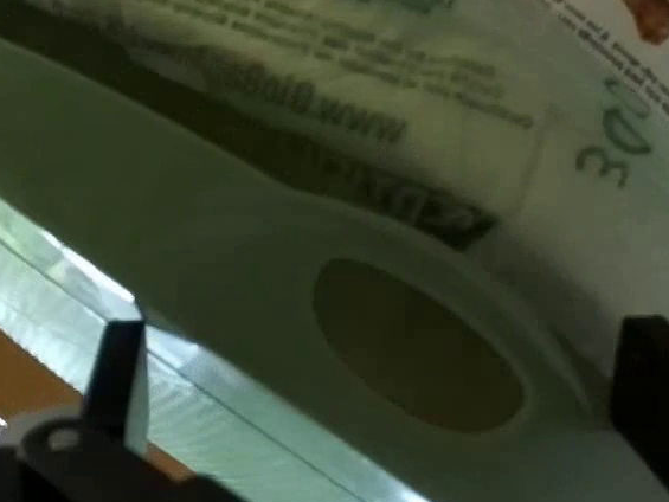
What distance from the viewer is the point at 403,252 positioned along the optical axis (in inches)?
6.15

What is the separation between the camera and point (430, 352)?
15.7 cm

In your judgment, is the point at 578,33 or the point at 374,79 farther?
the point at 578,33

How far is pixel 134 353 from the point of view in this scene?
0.451 ft

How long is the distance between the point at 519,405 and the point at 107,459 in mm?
79

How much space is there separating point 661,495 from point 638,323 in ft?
0.10

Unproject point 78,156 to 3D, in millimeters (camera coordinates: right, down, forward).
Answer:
(-46, -17, 152)

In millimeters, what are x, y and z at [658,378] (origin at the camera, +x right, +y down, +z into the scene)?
(52, 21, 151)

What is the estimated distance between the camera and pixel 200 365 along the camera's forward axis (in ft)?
0.49

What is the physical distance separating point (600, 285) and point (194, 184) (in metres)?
0.08

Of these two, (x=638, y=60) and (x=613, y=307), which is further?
(x=638, y=60)

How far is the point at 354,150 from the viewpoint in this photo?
0.16 m

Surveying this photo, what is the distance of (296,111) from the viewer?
0.540 feet

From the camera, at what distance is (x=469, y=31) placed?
0.17 m

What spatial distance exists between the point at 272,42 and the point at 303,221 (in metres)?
0.04

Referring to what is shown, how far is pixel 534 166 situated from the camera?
168mm

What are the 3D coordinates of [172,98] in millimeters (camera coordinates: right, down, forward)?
(-33, -31, 171)

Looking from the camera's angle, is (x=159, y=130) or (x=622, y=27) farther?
(x=622, y=27)

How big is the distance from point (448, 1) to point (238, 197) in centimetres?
5.9

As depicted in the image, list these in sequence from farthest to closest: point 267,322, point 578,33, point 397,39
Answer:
point 578,33 → point 397,39 → point 267,322

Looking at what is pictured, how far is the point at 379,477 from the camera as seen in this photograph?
0.15 metres

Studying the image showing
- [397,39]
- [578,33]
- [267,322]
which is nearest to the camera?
[267,322]
